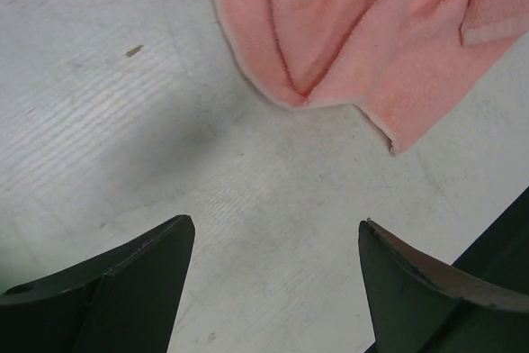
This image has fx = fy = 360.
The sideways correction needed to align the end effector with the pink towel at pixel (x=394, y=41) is 3.5 inches right.
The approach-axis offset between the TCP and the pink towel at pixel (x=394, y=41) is 7.5 inches.
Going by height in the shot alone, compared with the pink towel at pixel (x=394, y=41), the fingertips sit lower.
